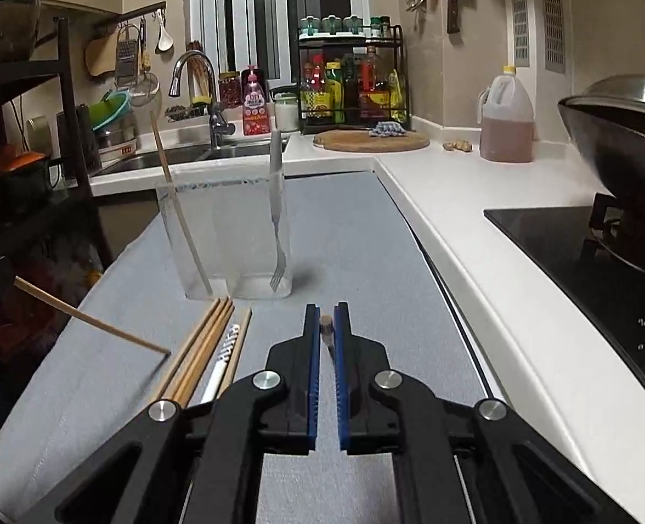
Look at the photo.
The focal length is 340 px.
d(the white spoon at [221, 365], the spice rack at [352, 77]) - 1.16m
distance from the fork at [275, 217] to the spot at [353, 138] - 0.66m
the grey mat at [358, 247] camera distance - 0.49m
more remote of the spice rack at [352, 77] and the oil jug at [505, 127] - the spice rack
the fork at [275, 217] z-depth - 0.36m
